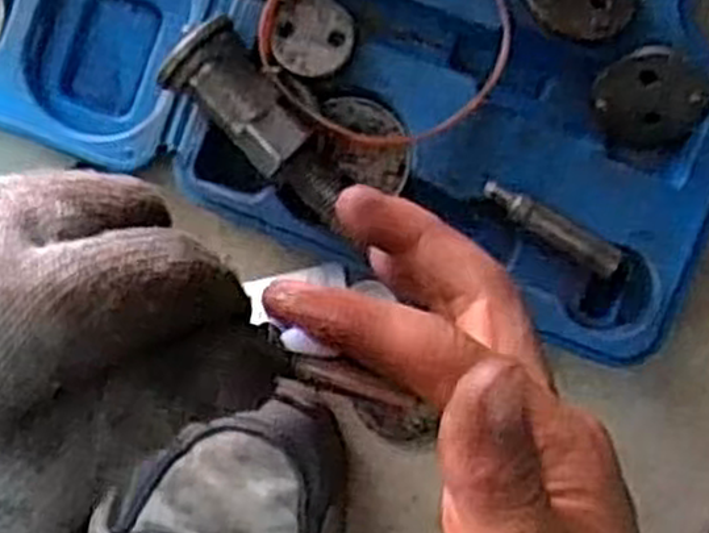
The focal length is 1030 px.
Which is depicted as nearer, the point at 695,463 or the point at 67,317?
the point at 67,317

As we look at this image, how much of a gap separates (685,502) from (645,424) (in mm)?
34

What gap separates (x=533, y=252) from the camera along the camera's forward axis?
393 mm

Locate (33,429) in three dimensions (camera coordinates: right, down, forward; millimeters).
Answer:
(-66, 34, 209)

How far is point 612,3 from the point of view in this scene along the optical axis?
1.191 feet

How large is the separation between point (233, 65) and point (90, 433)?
0.19 meters

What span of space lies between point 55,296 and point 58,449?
0.112ft

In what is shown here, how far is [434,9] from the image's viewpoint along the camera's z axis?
0.38 metres

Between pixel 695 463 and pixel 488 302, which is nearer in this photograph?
pixel 488 302

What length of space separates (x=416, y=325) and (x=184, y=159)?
0.578 feet

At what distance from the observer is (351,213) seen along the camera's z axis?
28.2 centimetres

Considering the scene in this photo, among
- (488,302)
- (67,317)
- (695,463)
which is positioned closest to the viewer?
(67,317)

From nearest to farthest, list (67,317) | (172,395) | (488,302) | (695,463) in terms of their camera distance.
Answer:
(67,317) < (172,395) < (488,302) < (695,463)

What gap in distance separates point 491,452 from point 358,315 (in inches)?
1.79

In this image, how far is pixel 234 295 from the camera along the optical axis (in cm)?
23.1

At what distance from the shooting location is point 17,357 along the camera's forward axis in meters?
0.20

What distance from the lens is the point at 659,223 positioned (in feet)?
1.25

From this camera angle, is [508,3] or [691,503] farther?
[691,503]

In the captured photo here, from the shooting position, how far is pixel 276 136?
0.36 m

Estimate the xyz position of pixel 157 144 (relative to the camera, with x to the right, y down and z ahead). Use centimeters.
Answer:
(-7.5, -4.7, 38.9)

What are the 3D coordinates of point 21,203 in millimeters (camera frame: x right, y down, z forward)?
(-71, -13, 216)

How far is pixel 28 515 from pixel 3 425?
0.02 metres

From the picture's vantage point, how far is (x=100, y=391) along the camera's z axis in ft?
0.71
